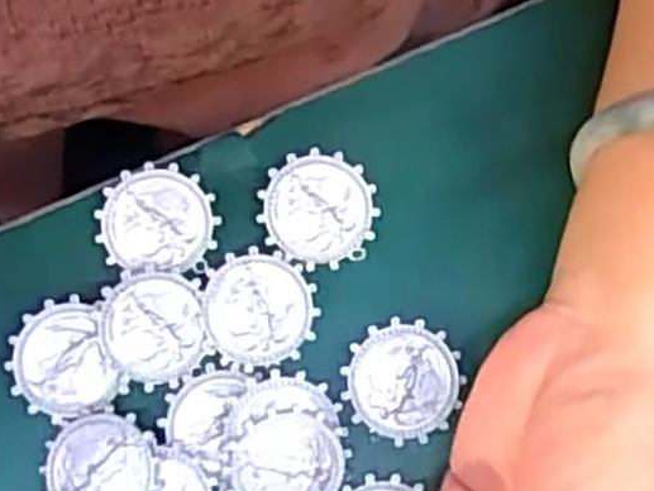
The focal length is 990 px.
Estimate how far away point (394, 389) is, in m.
0.28
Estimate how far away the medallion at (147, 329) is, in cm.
28.1
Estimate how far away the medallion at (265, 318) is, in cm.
28.3
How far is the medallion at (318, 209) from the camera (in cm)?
29.0
